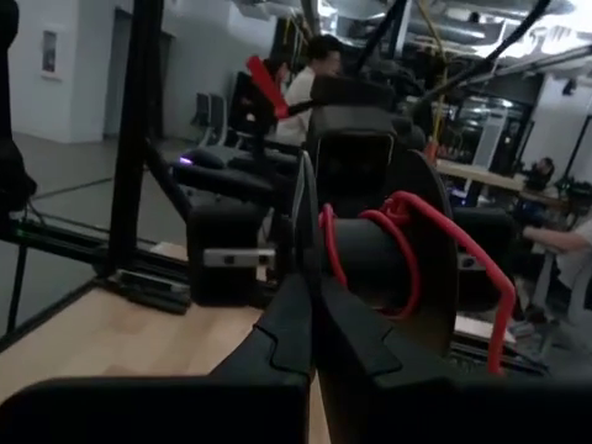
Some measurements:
- I'd like the distance from the camera to the spot at pixel column 587, row 45. A rough figure will do. Tell me briefly.
- The camera is 174 inches from the spot at pixel column 587, row 45.
- Compared with the spot at pixel column 410, row 267, is the spot at pixel column 574, row 64 farther from the camera? True or false?
- true
- From the camera's point of view, is the spot at pixel column 426, row 352 or the spot at pixel column 448, row 221 farther away? Tell me briefly.
- the spot at pixel column 448, row 221
- Which is further off, the spot at pixel column 8, row 117 or the spot at pixel column 353, row 368? Tell me briefly.
- The spot at pixel column 8, row 117 is further away.
